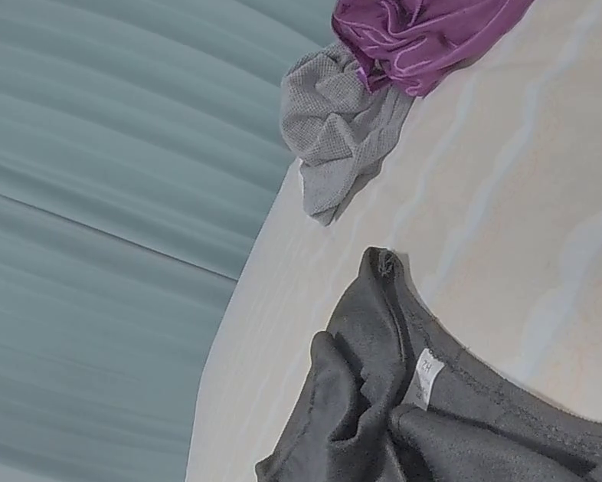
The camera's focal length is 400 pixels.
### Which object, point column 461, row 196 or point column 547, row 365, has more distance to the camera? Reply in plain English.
Point column 461, row 196 is the farther one.

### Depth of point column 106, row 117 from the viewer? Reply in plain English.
I'd say 62.0 inches.

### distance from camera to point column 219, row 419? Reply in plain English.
Estimated at 27.8 inches.

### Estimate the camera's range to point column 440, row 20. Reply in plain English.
Close to 10.6 inches.

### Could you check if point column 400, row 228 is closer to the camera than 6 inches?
No.

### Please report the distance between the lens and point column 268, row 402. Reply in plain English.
15.5 inches from the camera.

